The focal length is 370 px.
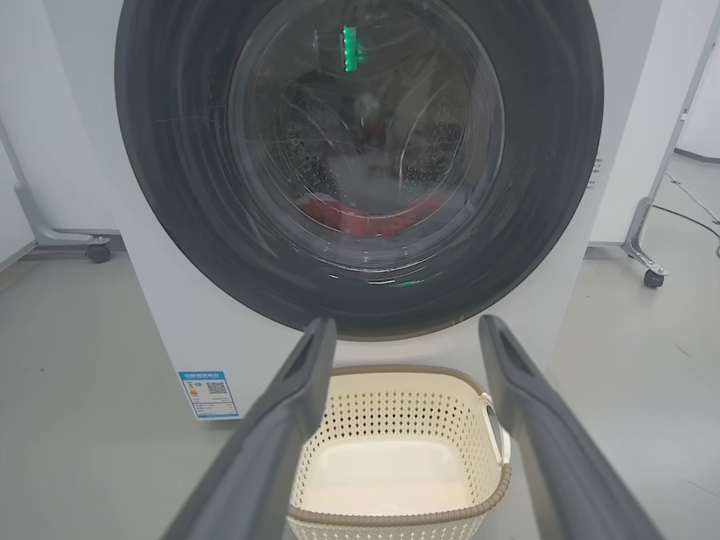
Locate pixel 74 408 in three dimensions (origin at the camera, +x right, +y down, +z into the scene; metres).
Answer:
(-0.457, 0.222, 0.633)

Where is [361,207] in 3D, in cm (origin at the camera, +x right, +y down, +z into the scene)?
(0.2, -7.9, 47.0)

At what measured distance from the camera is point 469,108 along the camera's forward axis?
37.7 cm

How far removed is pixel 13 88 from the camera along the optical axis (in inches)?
34.26

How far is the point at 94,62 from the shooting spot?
0.34m

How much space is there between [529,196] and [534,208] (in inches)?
0.55

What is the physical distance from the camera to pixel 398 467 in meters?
0.52

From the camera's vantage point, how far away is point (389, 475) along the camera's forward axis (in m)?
0.51

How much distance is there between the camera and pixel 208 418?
57.3 centimetres

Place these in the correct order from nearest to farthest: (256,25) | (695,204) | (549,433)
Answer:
1. (549,433)
2. (256,25)
3. (695,204)

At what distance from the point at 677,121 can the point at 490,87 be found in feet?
2.84

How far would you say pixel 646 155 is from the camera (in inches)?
35.26

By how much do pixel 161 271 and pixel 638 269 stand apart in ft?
3.95

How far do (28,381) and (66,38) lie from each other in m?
0.62

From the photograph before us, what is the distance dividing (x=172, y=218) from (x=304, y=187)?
143 millimetres

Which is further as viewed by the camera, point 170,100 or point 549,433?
point 170,100

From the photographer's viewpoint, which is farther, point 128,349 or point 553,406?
point 128,349

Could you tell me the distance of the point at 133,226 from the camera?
41.8 centimetres

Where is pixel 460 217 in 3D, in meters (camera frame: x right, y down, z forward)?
(0.118, -0.061, 0.422)

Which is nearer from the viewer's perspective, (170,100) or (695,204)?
(170,100)

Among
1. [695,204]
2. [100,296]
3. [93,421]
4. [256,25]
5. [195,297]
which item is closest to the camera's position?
[256,25]

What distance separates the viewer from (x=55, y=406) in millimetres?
637

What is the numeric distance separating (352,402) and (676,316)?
84.5 centimetres
